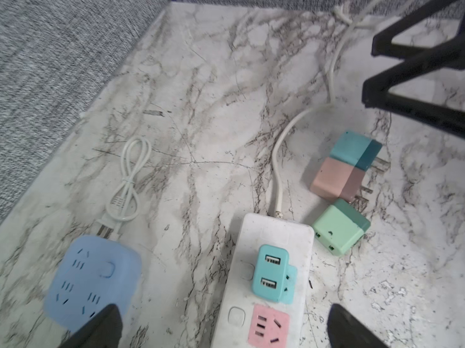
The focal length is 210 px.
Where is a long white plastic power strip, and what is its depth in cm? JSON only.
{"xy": [273, 230], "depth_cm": 22.5}
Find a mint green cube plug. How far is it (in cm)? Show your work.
Location: (336, 230)
Edges: (323, 245), (355, 210)
Span in pixels = √((355 − 323)² + (245 − 210)²) = 47 px
Physical span ≈ 4.7 cm
Depth = focal length × physical span / span in pixels = 210 × 4.7 / 47 = 21.0 cm
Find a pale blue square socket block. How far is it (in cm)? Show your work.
Location: (92, 279)
Edges: (56, 271), (130, 303)
Span in pixels = √((130 − 56)² + (303 − 271)²) = 81 px
Physical span ≈ 9.5 cm
Depth = focal length × physical span / span in pixels = 210 × 9.5 / 81 = 24.6 cm
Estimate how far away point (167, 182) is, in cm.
30.4
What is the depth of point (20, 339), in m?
0.261
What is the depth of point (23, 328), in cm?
26.6
